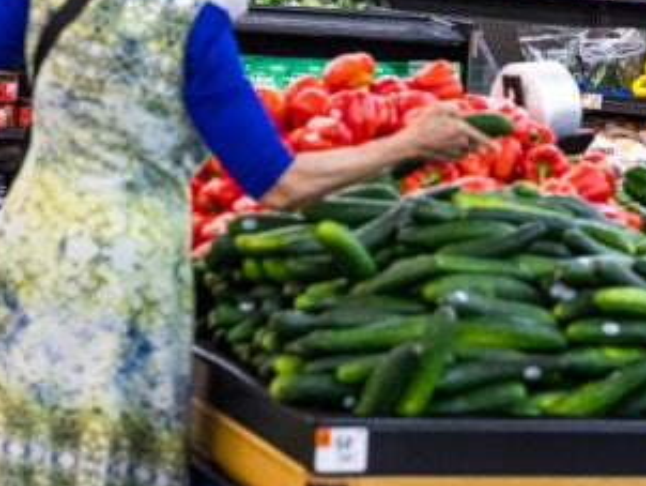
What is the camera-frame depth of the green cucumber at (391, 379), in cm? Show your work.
Edges: (409, 342), (369, 416)
Physical size across the line of sight ≈ 12.1 cm
Size in the image = √((409 − 369)² + (416 − 342)²) = 84 px
Focal length ≈ 2230 px
Distance from the camera = focal length × physical size ÷ size in the image = 2230 × 12.1 ÷ 84 = 321.2 cm
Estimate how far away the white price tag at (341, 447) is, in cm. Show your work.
Edges: (313, 450), (369, 450)
Physical size across the line of sight ≈ 7.9 cm
Size in the image = 369 − 313 = 56 px
Distance from the camera = focal length × physical size ÷ size in the image = 2230 × 7.9 ÷ 56 = 314.6 cm
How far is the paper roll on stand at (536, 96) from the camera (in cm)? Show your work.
Edges: (498, 71), (581, 124)
Physical size across the line of sight ≈ 22.1 cm
Size in the image = √((581 − 498)² + (124 − 71)²) = 98 px
Distance from the camera = focal length × physical size ÷ size in the image = 2230 × 22.1 ÷ 98 = 502.9 cm
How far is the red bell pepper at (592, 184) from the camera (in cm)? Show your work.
Edges: (562, 180), (616, 180)
Physical size across the line of sight ≈ 10.2 cm
Size in the image = 616 − 562 = 54 px
Distance from the camera = focal length × physical size ÷ size in the image = 2230 × 10.2 ÷ 54 = 421.2 cm
